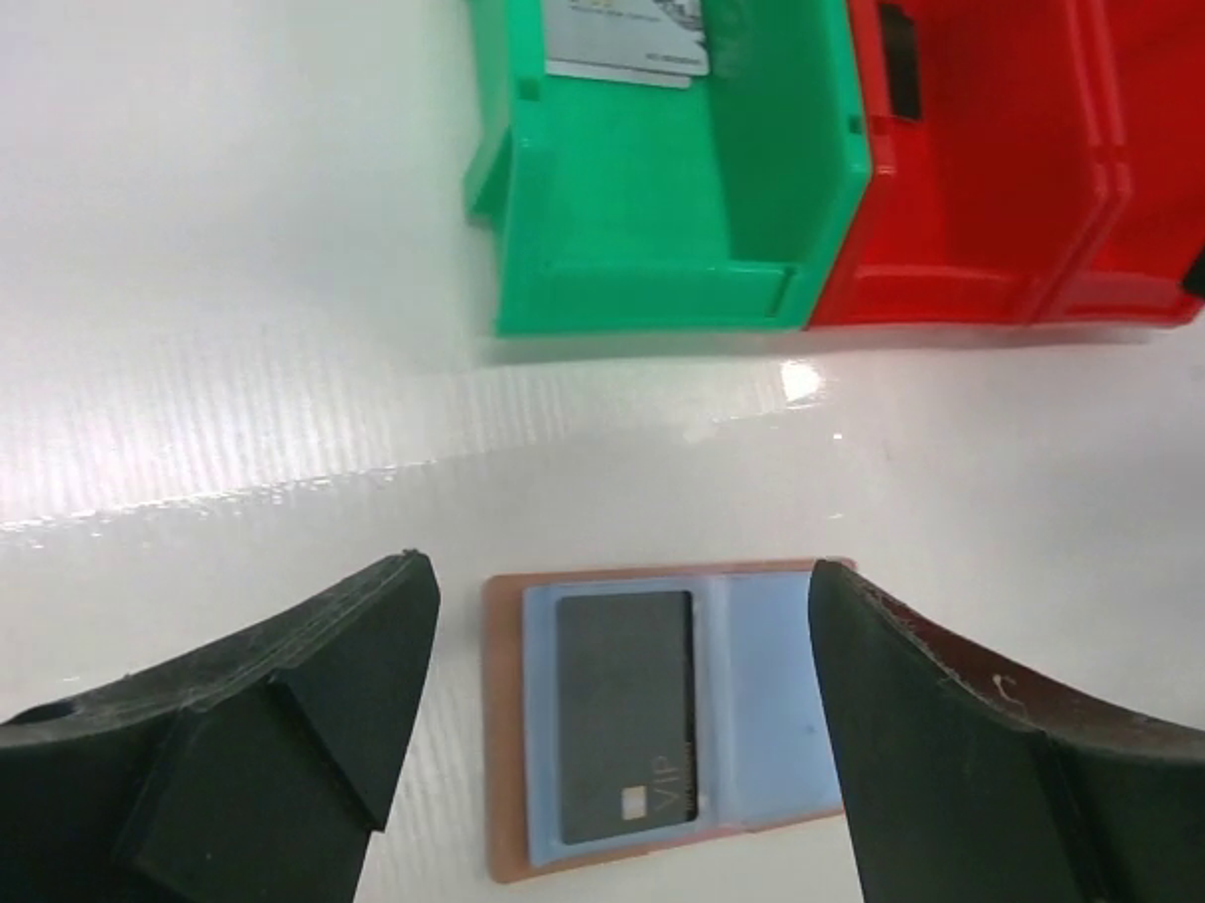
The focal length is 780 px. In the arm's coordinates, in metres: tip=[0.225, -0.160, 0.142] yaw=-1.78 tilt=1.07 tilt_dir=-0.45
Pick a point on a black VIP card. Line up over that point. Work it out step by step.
Black VIP card: pixel (624, 645)
Going straight down, the gripper lands at: (484, 573)
Offset right in the image ≈ 0.051 m
Offset up in the image ≈ -0.026 m
Image right, in the arm's axes = (cos(yaw), sin(yaw)) = (cos(-1.78), sin(-1.78)) = (-0.208, -0.978)
Image up, in the arm's axes = (-sin(yaw), cos(yaw)) = (0.978, -0.208)
Move = offset right × image right + offset up × image up = 0.051 × (-0.208, -0.978) + (-0.026) × (0.978, -0.208) = (-0.036, -0.044) m
New position = tip + move = (0.225, -0.160) + (-0.036, -0.044) = (0.189, -0.204) m
Distance to move = √((-0.036)² + (-0.044)²) = 0.057 m
Lined up already (within 0.02 m)? 0.057 ≥ 0.02, so no
